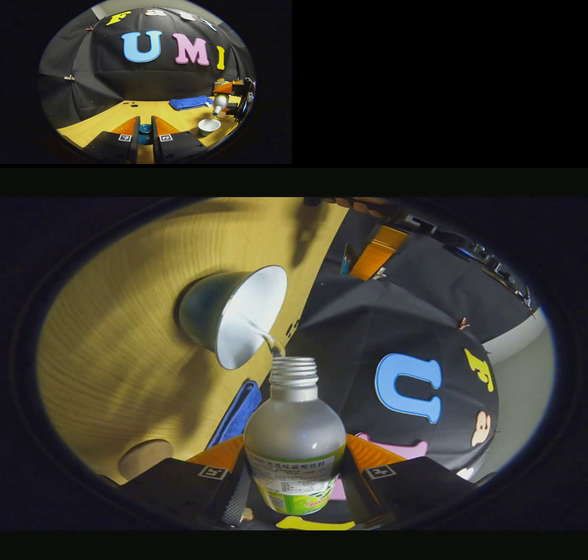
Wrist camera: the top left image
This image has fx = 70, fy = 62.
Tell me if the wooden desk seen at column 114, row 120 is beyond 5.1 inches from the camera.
Yes

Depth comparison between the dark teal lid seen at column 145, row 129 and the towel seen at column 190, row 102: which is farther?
The towel

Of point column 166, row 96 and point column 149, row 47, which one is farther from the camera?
Point column 166, row 96

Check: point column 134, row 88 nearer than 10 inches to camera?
No

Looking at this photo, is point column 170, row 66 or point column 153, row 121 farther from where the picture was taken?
Point column 170, row 66

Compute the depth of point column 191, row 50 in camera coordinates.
18.4 inches

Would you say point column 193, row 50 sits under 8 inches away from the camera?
No

